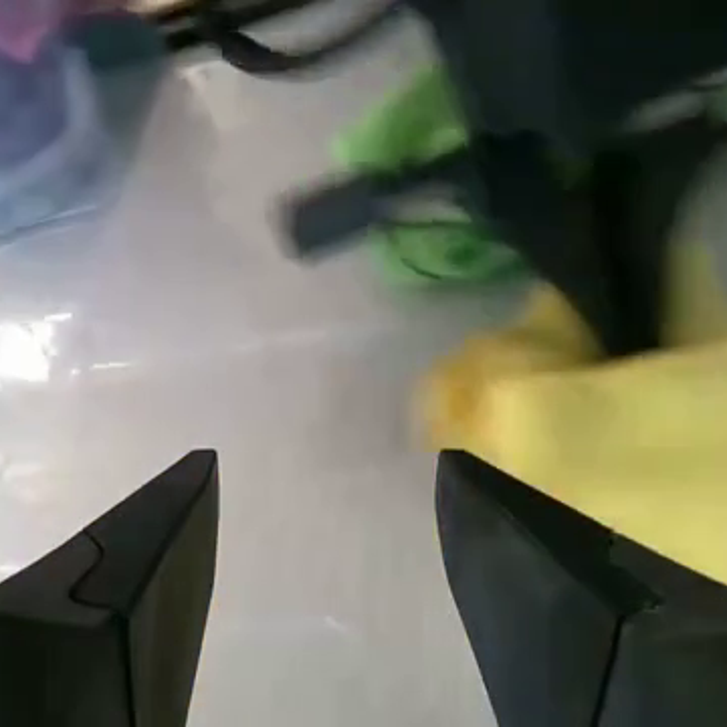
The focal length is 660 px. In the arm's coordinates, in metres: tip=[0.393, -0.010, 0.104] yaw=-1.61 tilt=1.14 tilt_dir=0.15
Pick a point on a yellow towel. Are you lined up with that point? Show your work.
Yellow towel: at (715, 447)
Where the gripper would land if it went straight down: (466, 689)
Gap right in the picture ≈ 0.082 m
Gap up in the picture ≈ 0.045 m
Picture right, in the arm's axes = (cos(yaw), sin(yaw)) = (cos(-1.61), sin(-1.61)) = (-0.039, -0.999)
Picture up, in the arm's axes = (-sin(yaw), cos(yaw)) = (0.999, -0.039)
Move = gap right * picture right + gap up * picture up = 0.082 * (-0.039, -0.999) + 0.045 * (0.999, -0.039) = (0.042, -0.084) m
Target = tip + move = (0.393, -0.010) + (0.042, -0.084) = (0.435, -0.094) m
Distance to move = sqrt(0.042^2 + (-0.084)^2) = 0.094 m
Lined up (within 0.02 m)? 0.094 >= 0.02, so no
